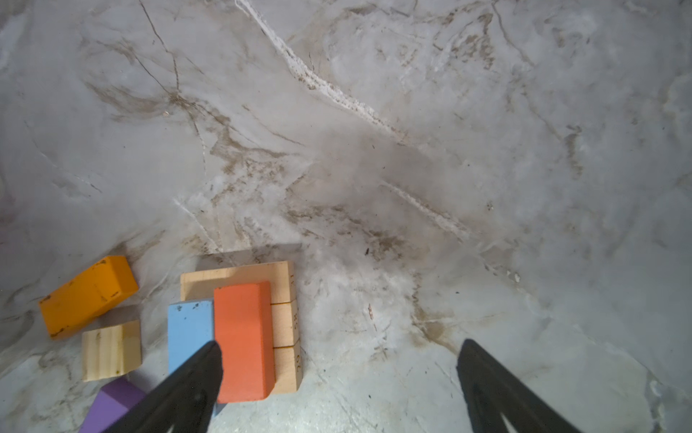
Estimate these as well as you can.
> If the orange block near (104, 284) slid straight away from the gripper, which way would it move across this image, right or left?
left
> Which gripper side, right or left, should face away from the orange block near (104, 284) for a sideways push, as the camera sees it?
right
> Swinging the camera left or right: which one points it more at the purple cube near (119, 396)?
left
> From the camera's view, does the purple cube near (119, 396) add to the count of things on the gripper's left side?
yes
